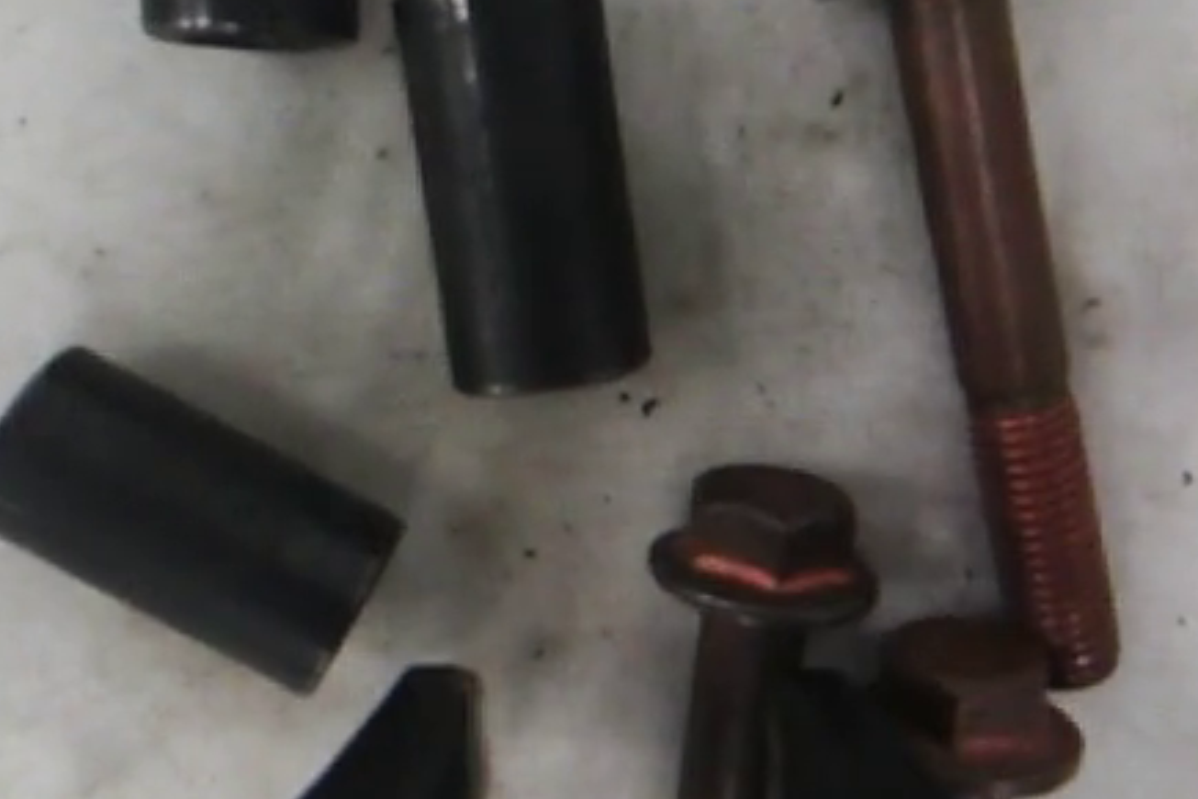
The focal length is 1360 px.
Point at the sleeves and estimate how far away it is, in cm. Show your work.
Location: (185, 513)
Opposite edges: (1, 420), (359, 609)
Span in pixels = sqrt((359 - 1)^2 + (609 - 420)^2) = 405 px
Actual span ≈ 3.3 cm
Depth = focal length * actual span / span in pixels = 1360 * 3.3 / 405 = 11.1 cm
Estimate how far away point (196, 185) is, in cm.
12.3
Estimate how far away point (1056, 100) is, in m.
0.12
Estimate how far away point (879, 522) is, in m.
0.13
